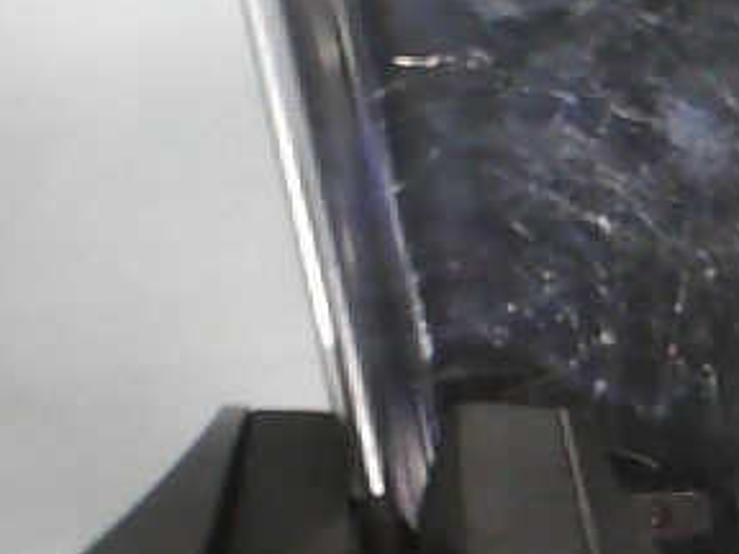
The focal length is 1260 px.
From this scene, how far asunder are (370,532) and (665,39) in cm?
8.5

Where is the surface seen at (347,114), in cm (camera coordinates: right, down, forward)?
(-0.3, -2.2, 16.8)

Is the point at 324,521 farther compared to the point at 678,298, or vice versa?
the point at 678,298

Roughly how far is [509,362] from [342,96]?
42 millimetres

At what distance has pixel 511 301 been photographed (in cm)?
16.8

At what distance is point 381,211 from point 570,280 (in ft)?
0.088

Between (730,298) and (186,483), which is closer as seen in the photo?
(186,483)

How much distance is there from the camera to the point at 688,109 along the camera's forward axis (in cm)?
16.4

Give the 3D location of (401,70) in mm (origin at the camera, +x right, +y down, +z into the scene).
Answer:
(4, -27, 164)

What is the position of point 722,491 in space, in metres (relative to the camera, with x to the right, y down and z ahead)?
(0.047, 0.029, 0.171)

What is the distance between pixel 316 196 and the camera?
0.573 feet

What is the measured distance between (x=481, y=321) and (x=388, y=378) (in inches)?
0.57

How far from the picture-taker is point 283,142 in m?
0.182

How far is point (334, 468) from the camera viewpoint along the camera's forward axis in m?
0.110

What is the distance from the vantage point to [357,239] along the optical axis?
6.63 inches

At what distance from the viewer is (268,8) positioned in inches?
6.94

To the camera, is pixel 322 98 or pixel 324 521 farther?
pixel 322 98

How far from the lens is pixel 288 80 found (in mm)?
174

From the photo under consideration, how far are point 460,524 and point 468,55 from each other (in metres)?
0.081

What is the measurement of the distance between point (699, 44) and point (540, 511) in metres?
0.085

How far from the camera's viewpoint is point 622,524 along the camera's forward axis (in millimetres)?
101
